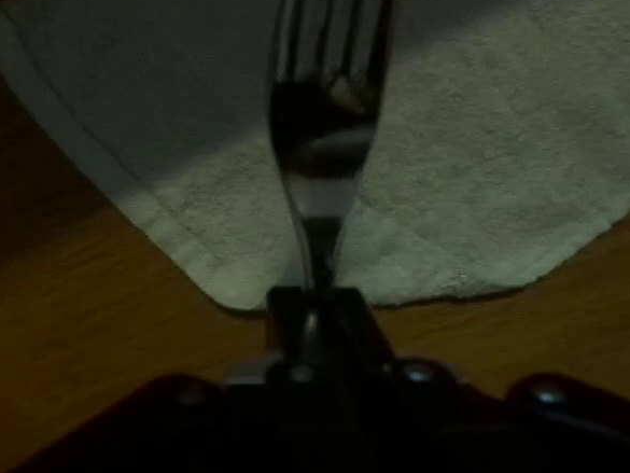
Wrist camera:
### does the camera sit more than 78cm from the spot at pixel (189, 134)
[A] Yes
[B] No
B

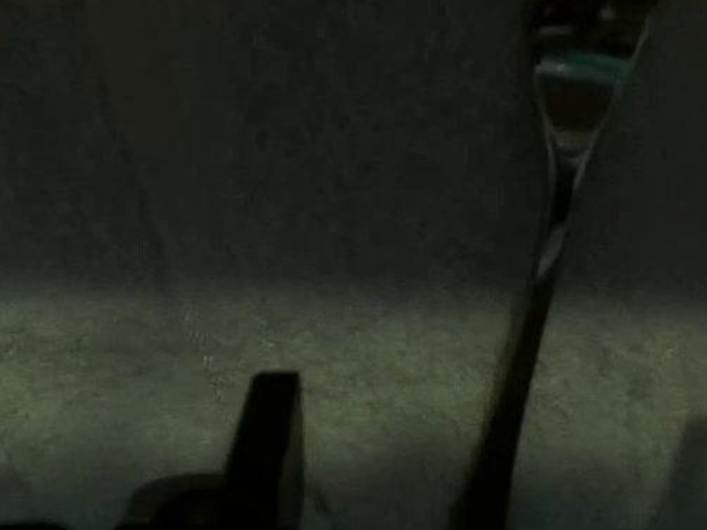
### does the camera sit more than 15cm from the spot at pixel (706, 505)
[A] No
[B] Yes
B

